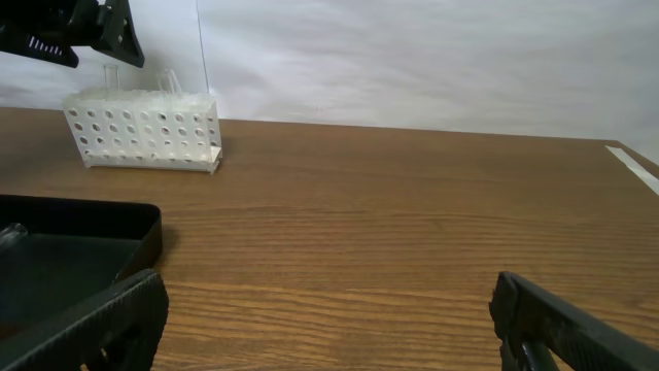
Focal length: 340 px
Prompt: Is the rack at (144,132) too big across to fit between gripper fingers set to 20 cm?
Response: nope

Prompt: quick one: in the image, would the tray at (72,218) go down or up to get to the rack at (144,132)?
Response: up

Prompt: Must the tray at (72,218) go left or right to be in the horizontal centre of the picture?
Response: right

